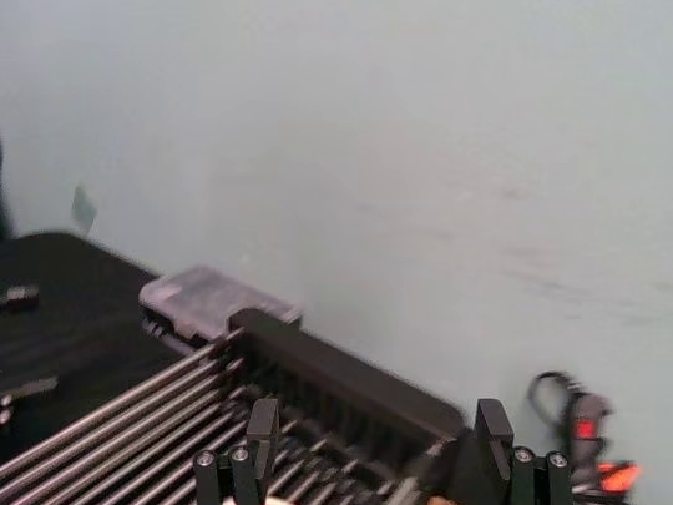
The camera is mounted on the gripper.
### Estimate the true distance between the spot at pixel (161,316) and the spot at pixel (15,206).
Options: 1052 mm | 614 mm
614 mm

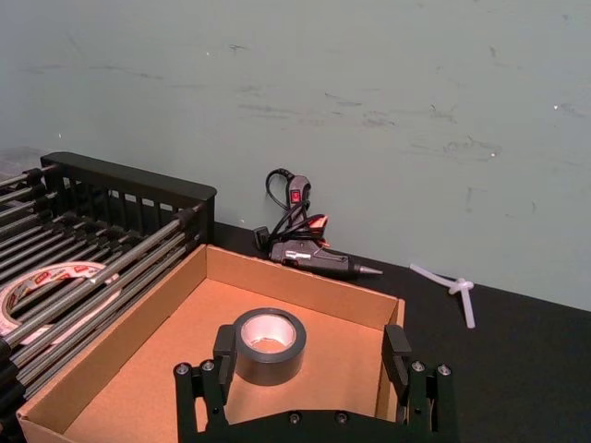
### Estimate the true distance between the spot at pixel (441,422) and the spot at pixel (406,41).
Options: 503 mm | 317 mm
317 mm

